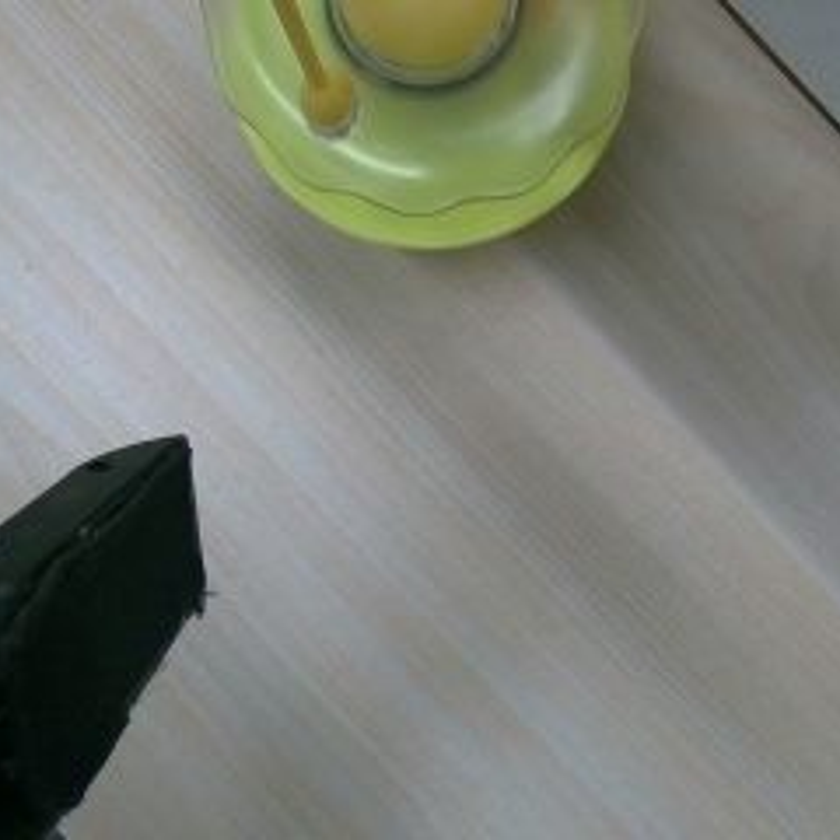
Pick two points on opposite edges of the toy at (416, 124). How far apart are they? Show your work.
True span ≈ 7.4 cm
Opposite edges: (239, 124), (617, 124)
Span in the image = 617 - 239 = 378 px
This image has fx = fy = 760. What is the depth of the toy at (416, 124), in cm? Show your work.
Distance from the camera = focal length * true span / span in the image = 760 * 7.4 / 378 = 14.9 cm
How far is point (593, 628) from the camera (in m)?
0.198
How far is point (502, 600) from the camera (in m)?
0.197
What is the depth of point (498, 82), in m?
0.143
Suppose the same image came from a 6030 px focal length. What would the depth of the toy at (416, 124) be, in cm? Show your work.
Distance from the camera = focal length * true span / span in the image = 6030 * 7.4 / 378 = 118.0 cm
